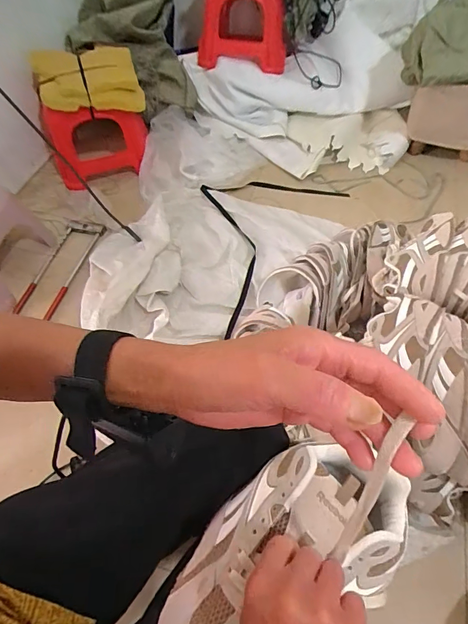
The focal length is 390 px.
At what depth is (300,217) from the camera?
1125 millimetres

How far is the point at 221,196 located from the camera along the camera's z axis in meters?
1.167

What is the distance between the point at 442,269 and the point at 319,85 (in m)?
0.994

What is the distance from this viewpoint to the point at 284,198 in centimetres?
121.5

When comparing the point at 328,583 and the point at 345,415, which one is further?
the point at 328,583

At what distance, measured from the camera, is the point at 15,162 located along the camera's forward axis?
45.56 inches

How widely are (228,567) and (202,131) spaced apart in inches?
49.09

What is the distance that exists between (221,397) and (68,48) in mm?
1466

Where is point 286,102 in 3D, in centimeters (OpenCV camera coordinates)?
(18.3, -73.7, 136.1)

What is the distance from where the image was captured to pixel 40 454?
2.606ft

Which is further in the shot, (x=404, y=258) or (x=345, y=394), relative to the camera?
(x=404, y=258)

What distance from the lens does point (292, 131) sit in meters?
1.346

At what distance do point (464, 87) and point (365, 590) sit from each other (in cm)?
122.0

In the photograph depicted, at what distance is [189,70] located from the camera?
1.406 metres

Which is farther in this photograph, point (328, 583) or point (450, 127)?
point (450, 127)

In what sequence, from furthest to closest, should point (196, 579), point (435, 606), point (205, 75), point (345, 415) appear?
point (205, 75) > point (435, 606) > point (196, 579) > point (345, 415)

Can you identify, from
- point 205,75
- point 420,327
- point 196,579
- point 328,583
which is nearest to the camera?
point 328,583

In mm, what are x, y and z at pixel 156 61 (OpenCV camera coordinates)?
(-259, -835, 1290)

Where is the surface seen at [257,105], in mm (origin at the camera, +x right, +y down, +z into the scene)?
(83, -719, 1350)

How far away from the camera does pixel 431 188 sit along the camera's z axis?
1148 mm

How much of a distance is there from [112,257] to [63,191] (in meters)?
0.420

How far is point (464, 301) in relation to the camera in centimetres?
64.4

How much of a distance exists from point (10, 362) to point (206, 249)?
85.3 centimetres
